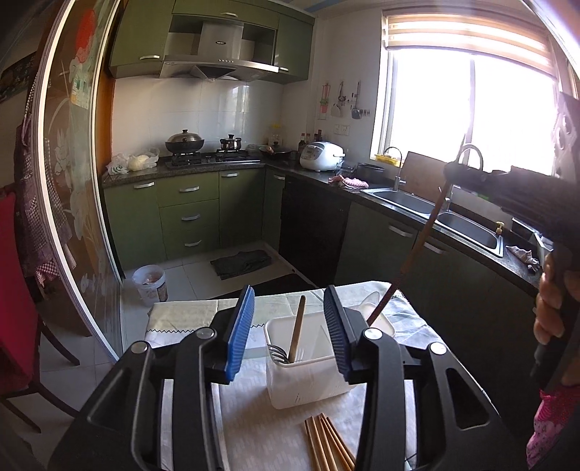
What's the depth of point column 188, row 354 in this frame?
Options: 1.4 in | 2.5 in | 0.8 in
2.5 in
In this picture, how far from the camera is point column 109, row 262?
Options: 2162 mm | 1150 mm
1150 mm
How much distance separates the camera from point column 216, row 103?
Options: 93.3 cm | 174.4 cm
174.4 cm
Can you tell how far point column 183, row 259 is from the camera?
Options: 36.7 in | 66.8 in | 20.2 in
66.8 in
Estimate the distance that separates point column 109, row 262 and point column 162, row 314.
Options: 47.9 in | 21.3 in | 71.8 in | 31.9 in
47.9 in
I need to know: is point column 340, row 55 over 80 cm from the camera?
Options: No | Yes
Yes
